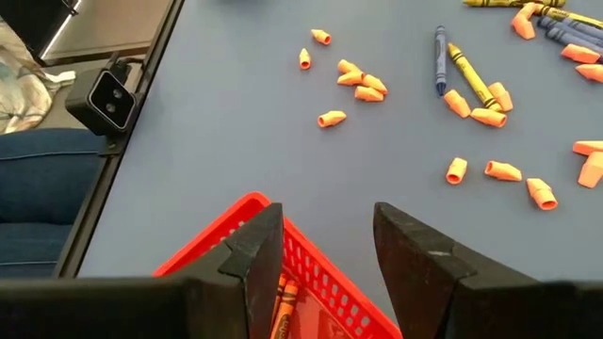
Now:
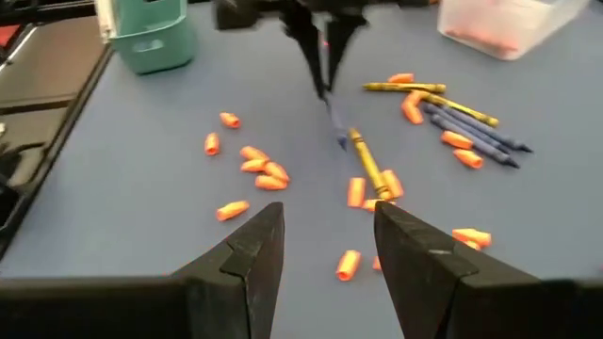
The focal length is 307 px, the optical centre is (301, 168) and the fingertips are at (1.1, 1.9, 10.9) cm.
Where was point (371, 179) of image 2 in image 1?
[478, 92]
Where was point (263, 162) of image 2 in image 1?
[360, 75]
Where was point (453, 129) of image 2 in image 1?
[576, 43]
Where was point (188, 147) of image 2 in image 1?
[281, 64]
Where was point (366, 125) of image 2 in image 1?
[468, 42]
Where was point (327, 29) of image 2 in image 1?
out of view
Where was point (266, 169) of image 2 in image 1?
[363, 81]
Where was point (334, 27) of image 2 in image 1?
out of view
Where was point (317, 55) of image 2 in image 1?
out of view
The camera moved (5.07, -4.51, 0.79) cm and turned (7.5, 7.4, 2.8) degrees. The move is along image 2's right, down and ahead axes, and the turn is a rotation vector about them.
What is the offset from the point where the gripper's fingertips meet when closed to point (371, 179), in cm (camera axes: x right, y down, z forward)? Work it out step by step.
Match in image 1: (478, 92)
Lens distortion: small
Without the rotation = (478, 92) rotated by (-7.5, -7.4, -2.8) degrees = (423, 130)
Parallax in x = 423 - 371 = 52 px
Pixels from centre = 423 - 301 = 122 px
Depth = (focal length · move right - pixels from centre · move ahead) / parallax = (307 · 5.07 - 122 · 0.79) / 52 = (1556.49 - 96.38) / 52 = 1460.11 / 52 = 28.1 cm
Right of the camera = (x - centre x) · depth / focal length = (371 - 301) · 28.1 / 307 = 6.4 cm
Down from the camera = (y - centre y) · depth / focal length = (179 - 168) · 28.1 / 307 = 1.0 cm
Offset = (right, down, depth) - fingertips = (6.4, 1.0, 28.1) - (1.1, 1.9, 10.9) = (5.3, -0.9, 17.2) cm
Would the fingertips close on that exact spot? no
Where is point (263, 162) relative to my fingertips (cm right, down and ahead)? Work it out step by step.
Match in image 1: (360, 75)
Lens distortion: small
Without the rotation = (360, 75) rotated by (-7.5, -7.4, -2.8) degrees = (315, 117)
Parallax in x = 315 - 263 = 52 px
Pixels from centre = 315 - 301 = 14 px
Depth = (focal length · move right - pixels from centre · move ahead) / parallax = (307 · 5.07 - 14 · 0.79) / 52 = (1556.49 - 11.06) / 52 = 1545.43 / 52 = 29.7 cm
Right of the camera = (x - centre x) · depth / focal length = (263 - 301) · 29.7 / 307 = -3.7 cm
Down from the camera = (y - centre y) · depth / focal length = (162 - 168) · 29.7 / 307 = -0.6 cm
Offset = (right, down, depth) - fingertips = (-3.7, -0.6, 29.7) - (1.1, 1.9, 10.9) = (-4.8, -2.5, 18.8) cm
Would the fingertips close on that exact spot? no
